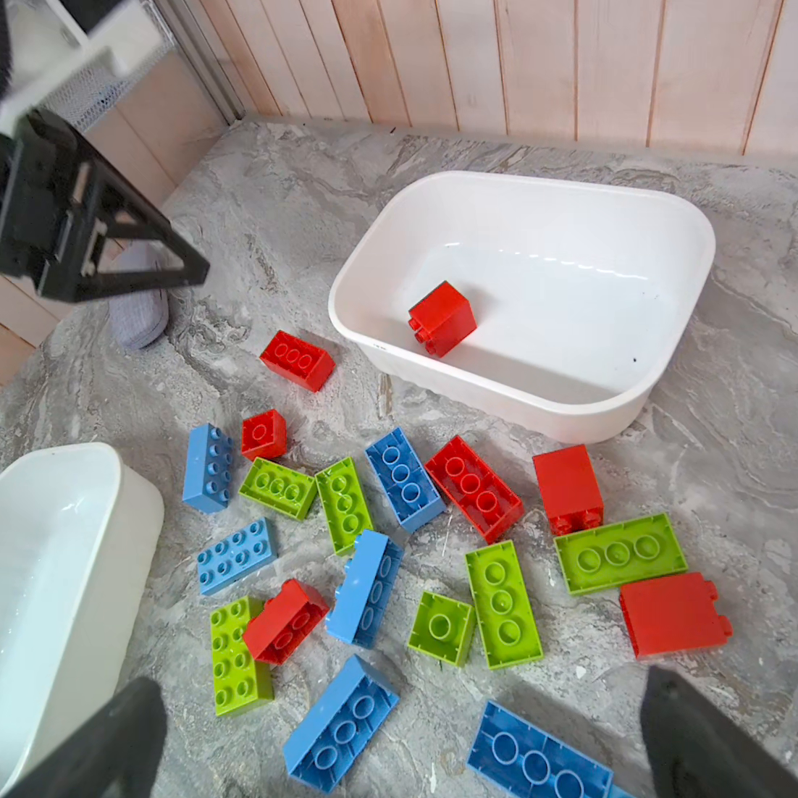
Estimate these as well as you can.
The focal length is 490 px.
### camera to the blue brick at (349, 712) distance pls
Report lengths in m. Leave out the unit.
0.280

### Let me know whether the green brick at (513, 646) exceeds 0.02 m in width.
yes

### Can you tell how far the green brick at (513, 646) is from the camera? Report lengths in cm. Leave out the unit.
27.7

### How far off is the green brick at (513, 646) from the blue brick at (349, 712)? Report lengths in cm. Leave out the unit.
10.1

